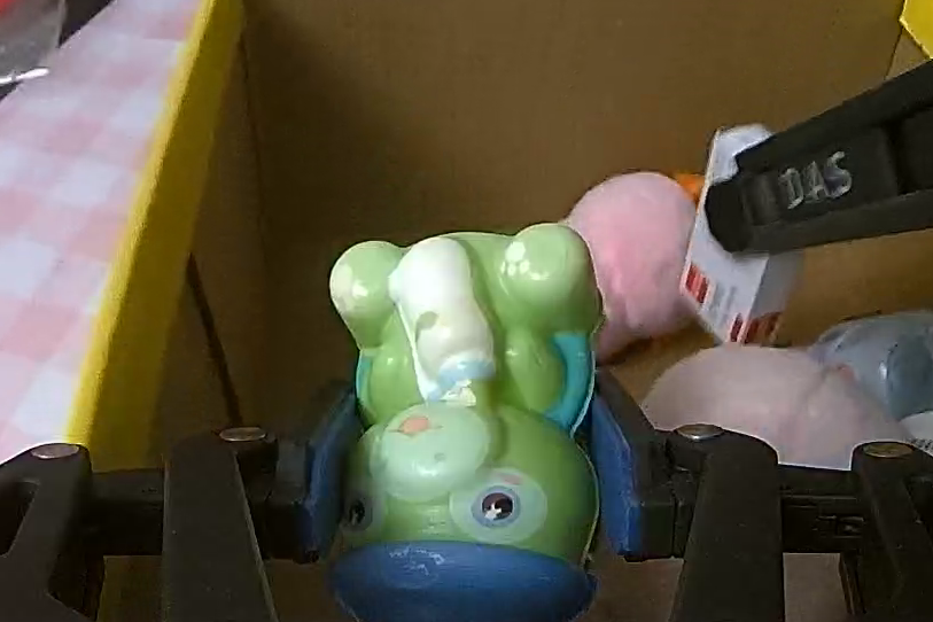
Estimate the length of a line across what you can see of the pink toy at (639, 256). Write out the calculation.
Actual size: about 5.3 cm
Edge pixels: (622, 176), (657, 336)
Apparent size = sqrt((657 - 622)^2 + (336 - 176)^2) = 164 px
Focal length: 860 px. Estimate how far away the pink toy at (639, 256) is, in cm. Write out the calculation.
Distance = focal length * actual size / apparent size = 860 * 5.3 / 164 = 27.8 cm
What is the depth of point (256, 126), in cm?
28.5
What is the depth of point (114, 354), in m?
0.140
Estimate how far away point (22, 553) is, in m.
0.068
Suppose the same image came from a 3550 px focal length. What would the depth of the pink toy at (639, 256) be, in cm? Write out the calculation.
Distance = focal length * actual size / apparent size = 3550 * 5.3 / 164 = 114.7 cm
